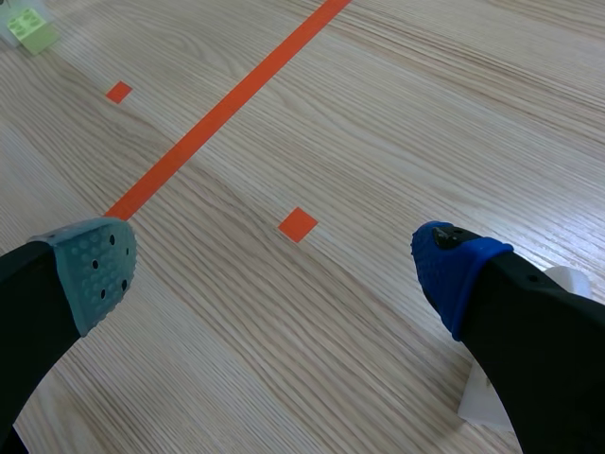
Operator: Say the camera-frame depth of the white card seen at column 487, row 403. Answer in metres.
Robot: Somewhere near 0.174 metres.
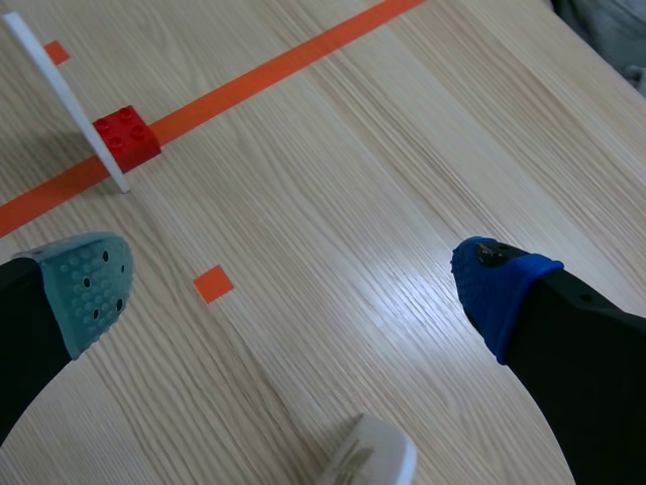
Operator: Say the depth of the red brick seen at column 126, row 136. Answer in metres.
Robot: Somewhere near 0.259 metres.
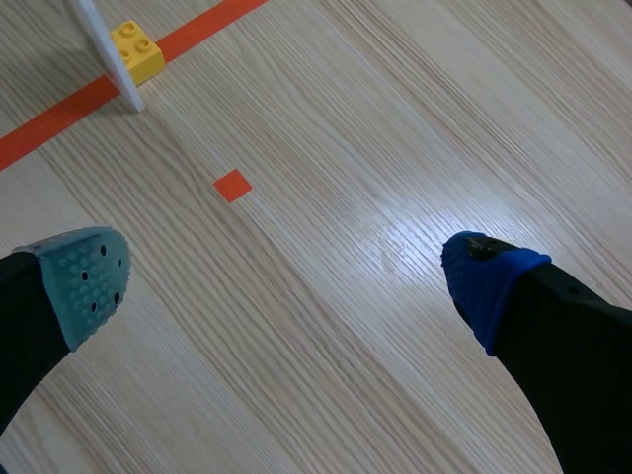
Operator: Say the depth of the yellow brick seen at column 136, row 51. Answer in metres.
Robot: Somewhere near 0.265 metres.
